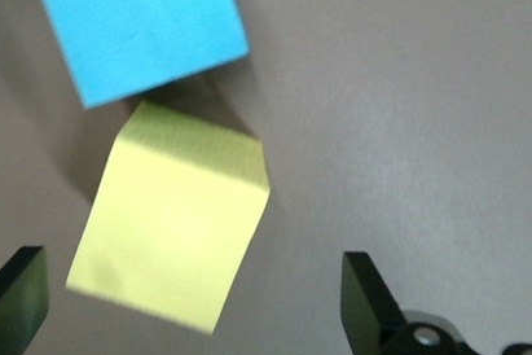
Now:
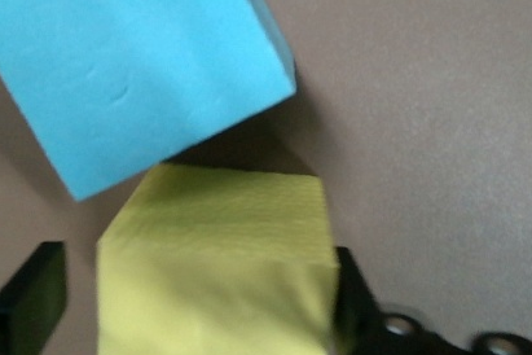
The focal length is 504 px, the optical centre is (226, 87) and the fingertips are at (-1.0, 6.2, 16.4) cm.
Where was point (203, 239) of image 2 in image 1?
[185, 154]
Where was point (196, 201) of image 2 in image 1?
[176, 130]
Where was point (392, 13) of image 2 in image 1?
[321, 16]
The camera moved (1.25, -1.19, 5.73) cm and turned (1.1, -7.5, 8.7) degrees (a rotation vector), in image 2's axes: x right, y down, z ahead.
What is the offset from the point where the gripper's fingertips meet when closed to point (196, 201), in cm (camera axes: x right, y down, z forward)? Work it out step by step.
Match in image 1: (176, 130)
Lens distortion: small
With the camera's turn undone = (176, 130) rotated by (-1.1, 7.5, -8.7) degrees = (250, 142)
Parallax in y = 142 − 201 = -59 px
Pixels from centre = 142 − 87 = 55 px
Depth = (focal length × move down − pixels from centre × move ahead) ÷ parallax = (504 × (-1.19) − 55 × 5.73) ÷ (-59) = (-599.76 − 315.15) ÷ (-59) = -914.91 ÷ (-59) = 15.5 cm
Right of the camera = (x − centre x) × depth ÷ focal length = (196 − 226) × 15.5 ÷ 504 = -0.9 cm
Down from the camera = (y − centre y) × depth ÷ focal length = (201 − 87) × 15.5 ÷ 504 = 3.5 cm
From the fingertips = (right, down, depth) − fingertips = (-0.9, 3.5, 15.5) − (-1.0, 6.2, 16.4) = (0.1, -2.7, -0.9) cm
If I closed now, would that point be between the fingertips? no
